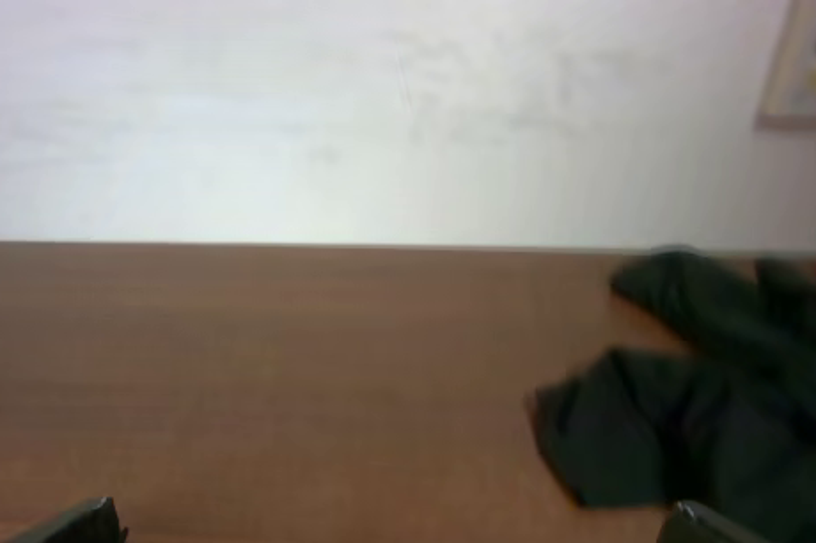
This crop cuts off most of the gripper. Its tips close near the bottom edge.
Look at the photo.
Prompt: How much lateral travel brings the tool tip in line with the dark cloth located at (795, 426)? [cm]
Response: 23.4 cm to the right

Prompt: Would the hand remain short of the dark cloth located at (795, 426) following a 30 cm forward move along its axis? Answer yes or no.
Response: No

